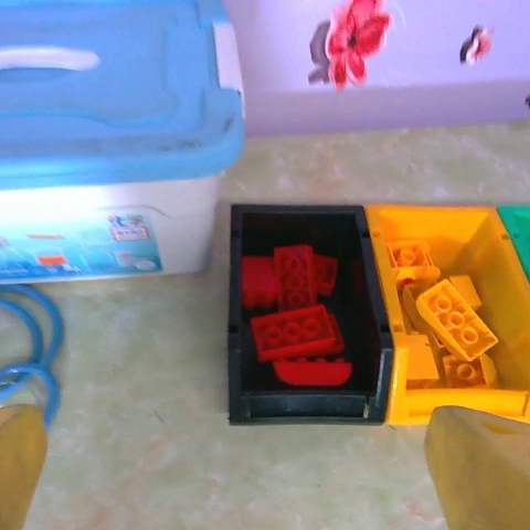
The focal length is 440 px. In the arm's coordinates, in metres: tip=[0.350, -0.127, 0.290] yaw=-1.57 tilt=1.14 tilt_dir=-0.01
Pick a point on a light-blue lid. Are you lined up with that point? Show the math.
Light-blue lid: pixel (43, 88)
Going straight down, the gripper lands at: (225, 523)
Offset right in the picture: about -0.141 m
Offset up in the picture: about 0.257 m
Picture right, in the arm's axes = (cos(yaw), sin(yaw)) = (cos(-1.57), sin(-1.57)) = (0.001, -1.000)
Picture up, in the arm's axes = (-sin(yaw), cos(yaw)) = (1.000, 0.001)
Move = offset right * picture right + offset up * picture up = -0.141 * (0.001, -1.000) + 0.257 * (1.000, 0.001) = (0.257, 0.141) m
New position = tip + move = (0.350, -0.127) + (0.257, 0.141) = (0.607, 0.014) m
Distance to move = sqrt(0.257^2 + 0.141^2) = 0.293 m
Lined up (within 0.02 m)? 0.293 >= 0.02, so no
